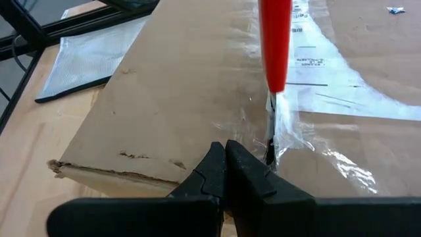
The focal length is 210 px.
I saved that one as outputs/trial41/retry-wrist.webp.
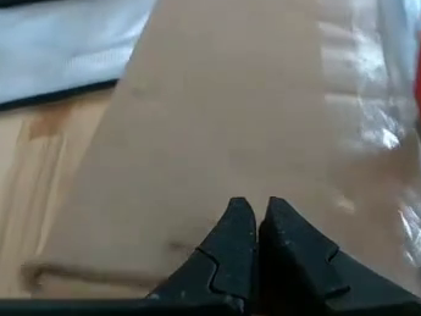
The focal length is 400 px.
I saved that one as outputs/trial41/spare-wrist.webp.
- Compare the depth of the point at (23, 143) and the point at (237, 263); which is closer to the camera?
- The point at (237, 263) is the nearer one.
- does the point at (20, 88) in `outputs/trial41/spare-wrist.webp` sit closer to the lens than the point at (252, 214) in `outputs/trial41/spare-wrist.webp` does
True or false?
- false
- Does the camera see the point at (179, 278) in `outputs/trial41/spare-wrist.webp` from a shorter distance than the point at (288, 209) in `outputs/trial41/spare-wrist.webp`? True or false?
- true
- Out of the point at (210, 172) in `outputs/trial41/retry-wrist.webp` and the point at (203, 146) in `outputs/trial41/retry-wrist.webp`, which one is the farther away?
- The point at (203, 146) in `outputs/trial41/retry-wrist.webp` is the farther one.
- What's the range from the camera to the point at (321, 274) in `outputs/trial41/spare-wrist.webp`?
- The depth is 2.6 in.
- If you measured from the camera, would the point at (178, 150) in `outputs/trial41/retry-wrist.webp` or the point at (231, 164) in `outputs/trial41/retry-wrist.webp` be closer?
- The point at (231, 164) in `outputs/trial41/retry-wrist.webp` is closer to the camera.
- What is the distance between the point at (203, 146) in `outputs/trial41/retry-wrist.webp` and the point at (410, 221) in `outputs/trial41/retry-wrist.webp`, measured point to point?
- 3.5 in
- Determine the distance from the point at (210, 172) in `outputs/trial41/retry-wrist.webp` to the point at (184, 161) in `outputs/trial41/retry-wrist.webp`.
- Somewhere around 1.6 in.
